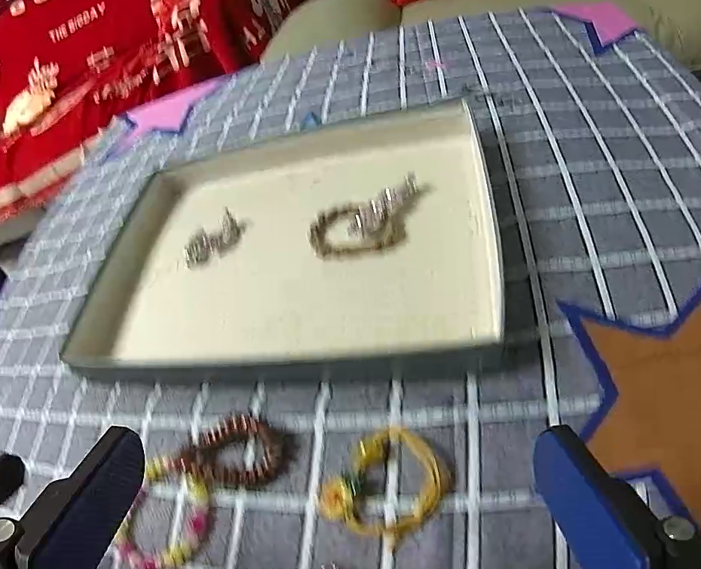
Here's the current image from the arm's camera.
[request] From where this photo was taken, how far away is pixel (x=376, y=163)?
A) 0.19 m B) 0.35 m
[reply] B
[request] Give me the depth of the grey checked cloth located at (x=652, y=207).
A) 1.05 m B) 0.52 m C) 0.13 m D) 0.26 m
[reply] D
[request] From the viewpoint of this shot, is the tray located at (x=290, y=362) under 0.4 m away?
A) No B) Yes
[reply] B
